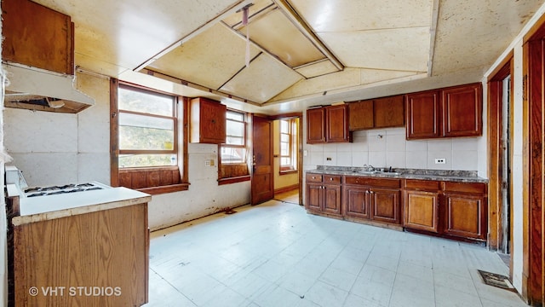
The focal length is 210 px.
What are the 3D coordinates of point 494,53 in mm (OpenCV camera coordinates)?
(2224, -1003, 2098)

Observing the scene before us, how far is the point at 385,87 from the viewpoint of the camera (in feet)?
9.92

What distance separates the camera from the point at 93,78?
258cm

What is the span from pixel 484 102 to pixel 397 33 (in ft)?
5.65

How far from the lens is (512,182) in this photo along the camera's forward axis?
1.98 metres

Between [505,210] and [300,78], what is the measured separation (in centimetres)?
325

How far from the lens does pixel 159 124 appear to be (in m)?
3.43

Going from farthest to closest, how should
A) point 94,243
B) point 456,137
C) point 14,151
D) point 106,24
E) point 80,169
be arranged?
point 456,137
point 80,169
point 14,151
point 106,24
point 94,243

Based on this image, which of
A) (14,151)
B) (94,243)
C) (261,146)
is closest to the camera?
(94,243)

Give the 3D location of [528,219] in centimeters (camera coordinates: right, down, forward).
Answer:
(202, 52, 165)

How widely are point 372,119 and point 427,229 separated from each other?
1.82 m

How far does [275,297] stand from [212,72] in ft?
9.25

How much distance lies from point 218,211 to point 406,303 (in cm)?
332

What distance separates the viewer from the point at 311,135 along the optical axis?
4.22 m

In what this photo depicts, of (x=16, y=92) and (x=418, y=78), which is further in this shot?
(x=418, y=78)

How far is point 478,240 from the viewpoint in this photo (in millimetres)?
2631

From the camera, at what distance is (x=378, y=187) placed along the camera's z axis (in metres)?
3.31

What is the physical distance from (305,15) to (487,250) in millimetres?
3435

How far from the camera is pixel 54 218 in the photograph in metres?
1.13

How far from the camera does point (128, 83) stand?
2.99 metres

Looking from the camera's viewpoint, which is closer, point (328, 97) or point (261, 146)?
point (328, 97)

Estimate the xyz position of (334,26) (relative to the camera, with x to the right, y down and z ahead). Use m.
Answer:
(0.63, -1.31, 2.15)

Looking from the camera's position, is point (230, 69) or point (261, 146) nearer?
point (230, 69)
